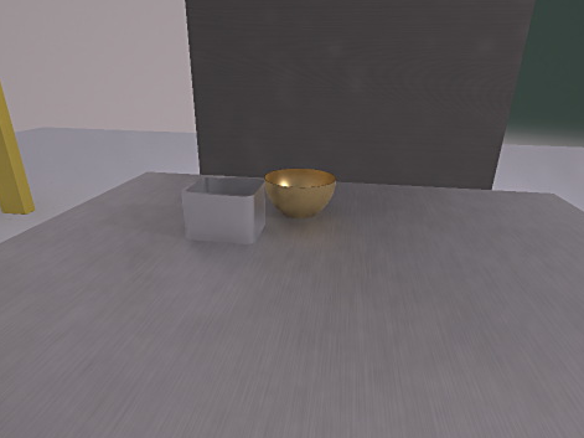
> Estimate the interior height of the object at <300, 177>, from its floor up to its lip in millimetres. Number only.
49
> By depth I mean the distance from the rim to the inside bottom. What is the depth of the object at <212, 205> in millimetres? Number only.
61
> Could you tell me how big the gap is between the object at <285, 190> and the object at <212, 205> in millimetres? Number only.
16
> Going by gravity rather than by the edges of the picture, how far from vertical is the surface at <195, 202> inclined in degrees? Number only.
0
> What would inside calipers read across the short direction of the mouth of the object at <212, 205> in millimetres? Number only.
72
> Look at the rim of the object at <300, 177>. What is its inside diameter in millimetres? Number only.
112
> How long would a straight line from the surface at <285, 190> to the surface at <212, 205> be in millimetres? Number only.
115
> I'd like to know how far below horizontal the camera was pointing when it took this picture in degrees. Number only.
22
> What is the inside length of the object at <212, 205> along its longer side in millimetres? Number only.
87
